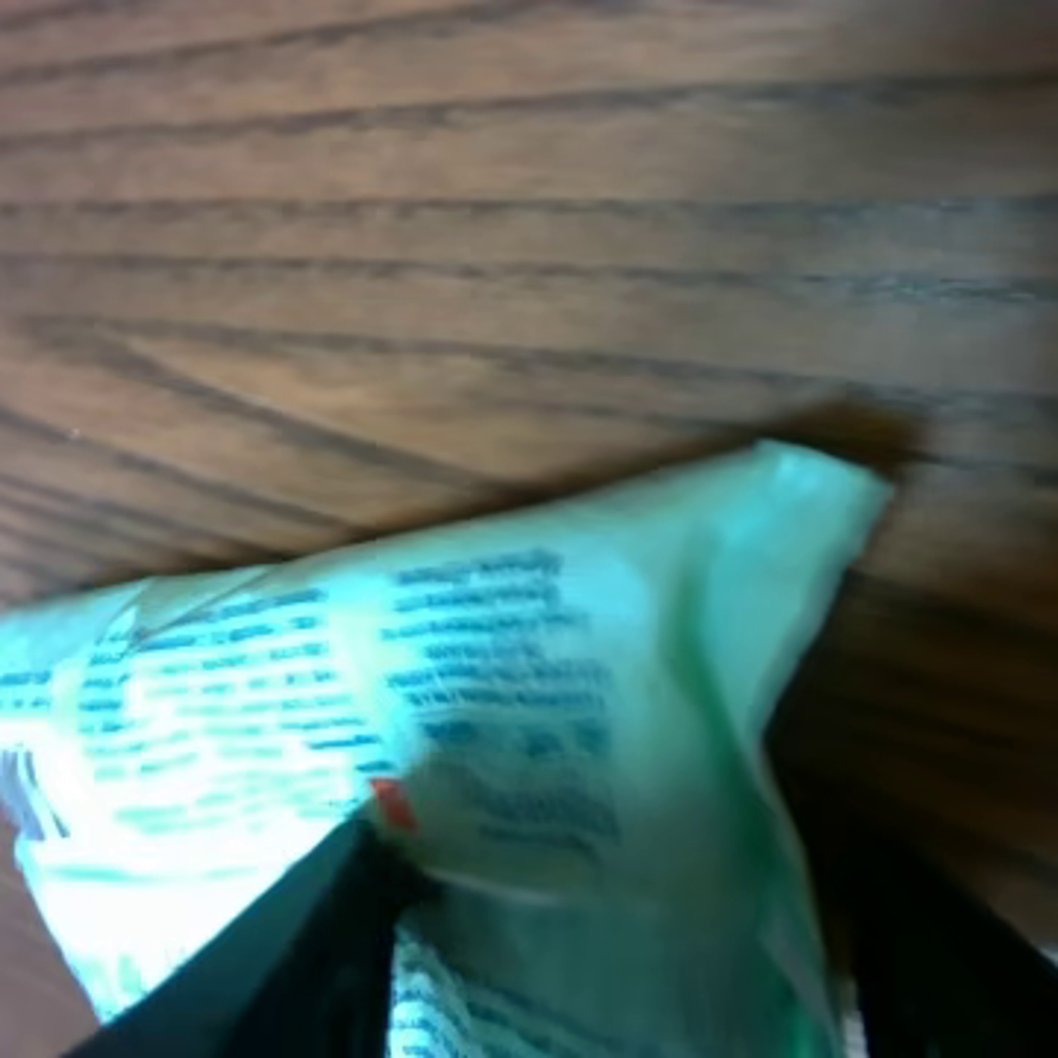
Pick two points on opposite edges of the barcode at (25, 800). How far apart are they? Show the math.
Physical size: about 1.2 cm
Edges: (1, 747), (42, 838)
Apparent size = sqrt((42 - 1)^2 + (838 - 747)^2) = 100 px
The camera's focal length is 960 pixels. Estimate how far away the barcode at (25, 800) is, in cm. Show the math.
Distance from the camera = focal length * physical size / apparent size = 960 * 1.2 / 100 = 11.5 cm
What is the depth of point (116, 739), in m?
0.105
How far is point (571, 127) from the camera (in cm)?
8.5
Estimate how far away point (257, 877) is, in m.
0.102
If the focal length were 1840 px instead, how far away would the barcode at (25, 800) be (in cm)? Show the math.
Distance from the camera = focal length * physical size / apparent size = 1840 * 1.2 / 100 = 22.1 cm
